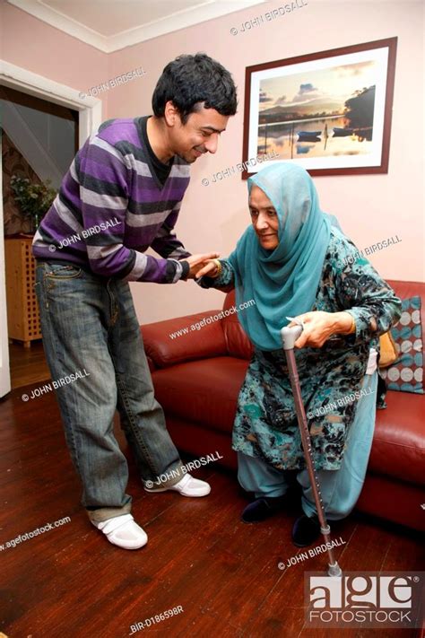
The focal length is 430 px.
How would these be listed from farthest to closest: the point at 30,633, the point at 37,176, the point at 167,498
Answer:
the point at 37,176 → the point at 167,498 → the point at 30,633

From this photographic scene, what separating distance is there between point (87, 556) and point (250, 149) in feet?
7.38

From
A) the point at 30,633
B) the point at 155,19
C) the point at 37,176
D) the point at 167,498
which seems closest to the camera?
the point at 30,633

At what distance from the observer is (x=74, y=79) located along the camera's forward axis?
118 inches

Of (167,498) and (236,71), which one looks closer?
(167,498)

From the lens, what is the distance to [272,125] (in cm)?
249

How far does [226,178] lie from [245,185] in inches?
5.6

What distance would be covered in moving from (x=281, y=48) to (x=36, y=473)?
101 inches

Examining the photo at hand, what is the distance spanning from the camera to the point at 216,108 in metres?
1.23

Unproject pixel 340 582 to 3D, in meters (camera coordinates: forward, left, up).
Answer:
(1.31, -0.39, -0.80)

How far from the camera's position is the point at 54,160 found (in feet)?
16.1

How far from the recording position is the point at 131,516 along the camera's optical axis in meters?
1.51

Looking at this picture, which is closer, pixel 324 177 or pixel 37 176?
pixel 324 177

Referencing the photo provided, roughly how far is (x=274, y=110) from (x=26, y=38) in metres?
1.62

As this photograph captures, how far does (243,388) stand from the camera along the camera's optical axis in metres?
1.61

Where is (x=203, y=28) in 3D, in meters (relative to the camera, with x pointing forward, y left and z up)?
(2.70, 0.06, 1.82)

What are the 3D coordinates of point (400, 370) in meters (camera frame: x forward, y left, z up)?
(1.79, -0.78, -0.21)

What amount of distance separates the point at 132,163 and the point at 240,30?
1.85 m

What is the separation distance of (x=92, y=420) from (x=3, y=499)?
67 cm

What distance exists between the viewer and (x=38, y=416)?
254 cm

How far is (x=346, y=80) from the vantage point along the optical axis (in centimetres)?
222

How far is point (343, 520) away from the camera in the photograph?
5.28ft

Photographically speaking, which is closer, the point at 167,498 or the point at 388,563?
the point at 388,563
